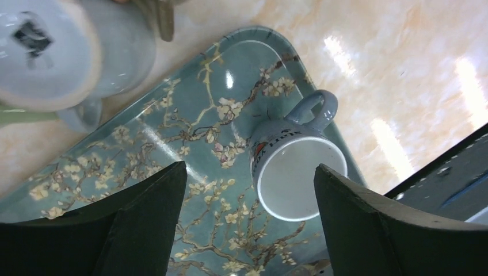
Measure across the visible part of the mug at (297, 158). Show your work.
Physical span ≈ 9.0 cm
Edges: (290, 111), (306, 219)
Apparent span = √((306 − 290)² + (219 − 111)²) = 109 px
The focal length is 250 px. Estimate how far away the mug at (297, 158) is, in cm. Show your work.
Distance = focal length × physical span / apparent span = 250 × 9.0 / 109 = 20.6 cm
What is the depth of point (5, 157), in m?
0.23
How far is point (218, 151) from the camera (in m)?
0.25
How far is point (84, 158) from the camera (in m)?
0.23
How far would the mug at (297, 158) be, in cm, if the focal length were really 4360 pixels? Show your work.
Distance = focal length × physical span / apparent span = 4360 × 9.0 / 109 = 360.0 cm
